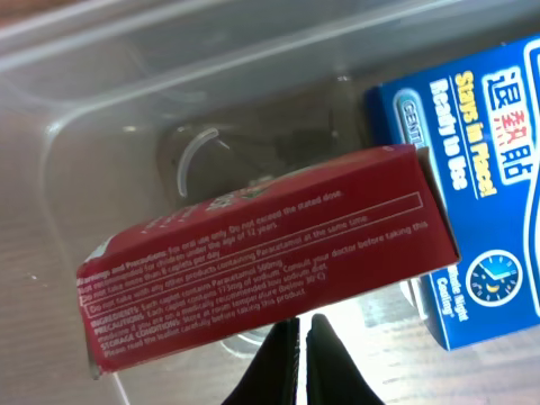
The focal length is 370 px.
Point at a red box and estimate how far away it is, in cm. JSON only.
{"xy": [333, 231], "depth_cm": 7.1}
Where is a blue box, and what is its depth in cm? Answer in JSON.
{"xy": [529, 185], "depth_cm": 12.5}
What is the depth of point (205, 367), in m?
0.172
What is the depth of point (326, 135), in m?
0.151
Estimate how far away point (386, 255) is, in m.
0.071
